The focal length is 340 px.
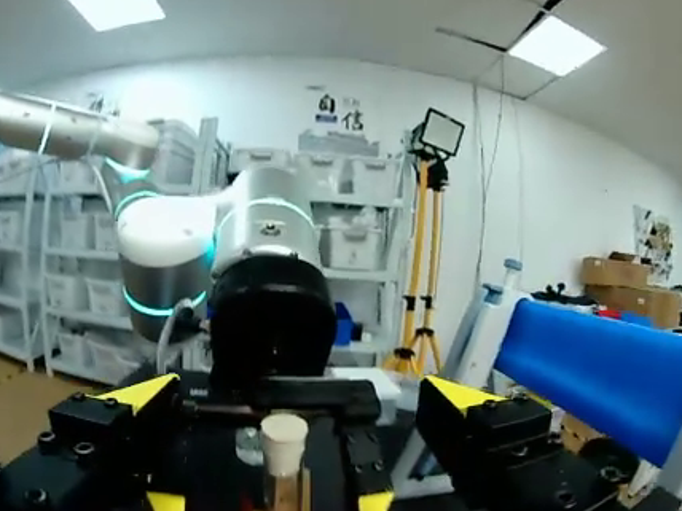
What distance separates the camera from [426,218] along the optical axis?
2.450 metres

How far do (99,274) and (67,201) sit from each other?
696mm

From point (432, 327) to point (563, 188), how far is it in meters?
1.886

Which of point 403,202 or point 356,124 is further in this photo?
point 356,124

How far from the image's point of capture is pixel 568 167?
8.856 ft

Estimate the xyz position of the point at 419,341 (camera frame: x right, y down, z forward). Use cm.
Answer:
(53.5, 56.7, 215.6)

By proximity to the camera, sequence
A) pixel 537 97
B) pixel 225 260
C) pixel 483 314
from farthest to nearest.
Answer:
1. pixel 537 97
2. pixel 483 314
3. pixel 225 260

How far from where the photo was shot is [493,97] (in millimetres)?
2581

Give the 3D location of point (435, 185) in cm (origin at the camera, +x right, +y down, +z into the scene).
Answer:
(58.5, -42.7, 197.6)

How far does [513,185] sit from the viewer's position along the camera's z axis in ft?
8.551

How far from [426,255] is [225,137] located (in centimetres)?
172.0

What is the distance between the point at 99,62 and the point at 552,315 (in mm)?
3404

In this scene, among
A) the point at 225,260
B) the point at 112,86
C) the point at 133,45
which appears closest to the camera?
the point at 225,260

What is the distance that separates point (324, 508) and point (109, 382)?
2.082 m

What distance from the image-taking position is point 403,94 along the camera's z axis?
8.071ft

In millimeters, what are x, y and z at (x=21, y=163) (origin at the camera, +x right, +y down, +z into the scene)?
(-2288, -709, 1537)

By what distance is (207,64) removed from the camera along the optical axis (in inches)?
88.99

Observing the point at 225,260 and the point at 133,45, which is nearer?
the point at 225,260

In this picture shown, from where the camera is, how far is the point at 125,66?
215.8 cm

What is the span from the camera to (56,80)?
6.685ft

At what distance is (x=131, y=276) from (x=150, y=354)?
1.941m

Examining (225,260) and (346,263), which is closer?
(225,260)

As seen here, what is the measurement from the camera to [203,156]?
1748 mm
